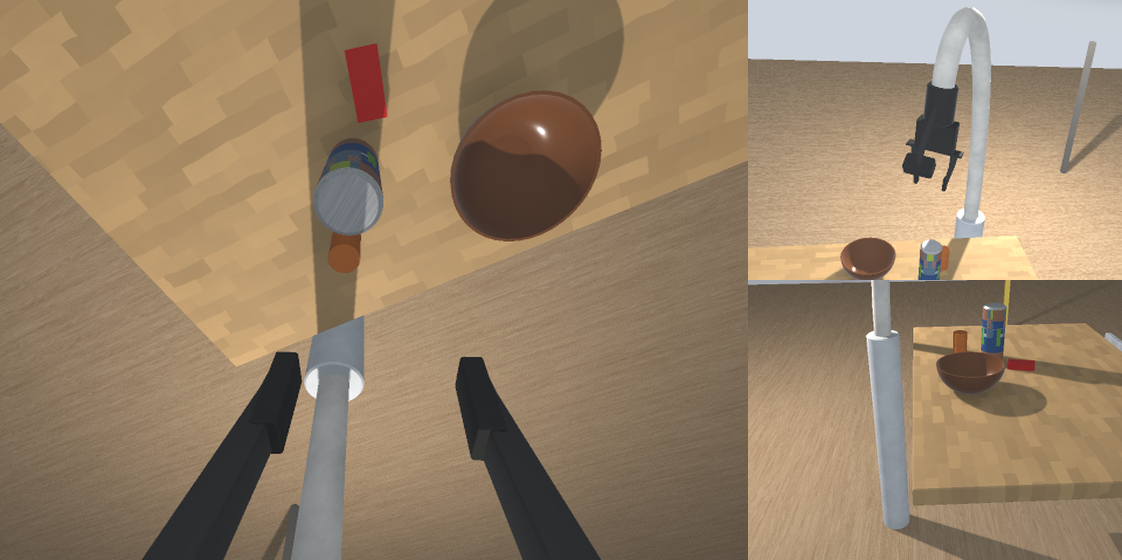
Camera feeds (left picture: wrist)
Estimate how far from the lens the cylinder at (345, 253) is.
The depth is 362 millimeters.

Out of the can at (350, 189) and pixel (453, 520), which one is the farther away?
Pixel (453, 520).

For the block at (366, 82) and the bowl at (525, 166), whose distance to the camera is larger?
The bowl is the farther one.

